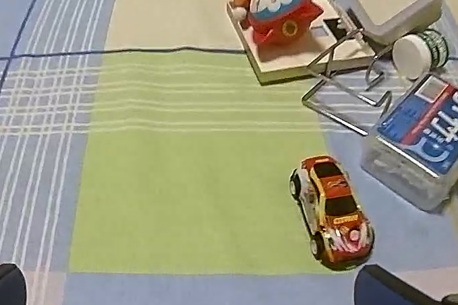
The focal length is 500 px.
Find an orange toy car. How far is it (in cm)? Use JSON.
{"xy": [330, 207], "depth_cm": 24.6}
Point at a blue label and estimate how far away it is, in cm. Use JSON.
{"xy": [429, 138], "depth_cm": 26.1}
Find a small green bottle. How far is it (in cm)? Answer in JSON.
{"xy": [418, 50], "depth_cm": 32.1}
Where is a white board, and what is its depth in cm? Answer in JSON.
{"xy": [270, 63], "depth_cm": 34.2}
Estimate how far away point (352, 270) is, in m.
0.24
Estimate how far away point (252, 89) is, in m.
0.33
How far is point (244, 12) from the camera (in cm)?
36.4
